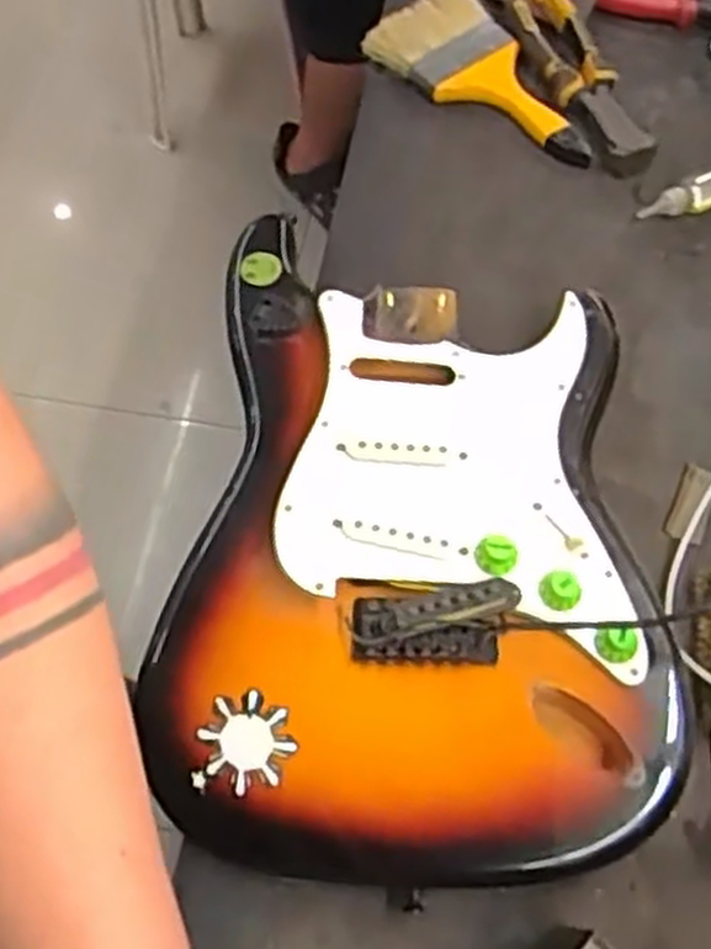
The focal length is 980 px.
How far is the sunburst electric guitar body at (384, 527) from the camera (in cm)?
60.7
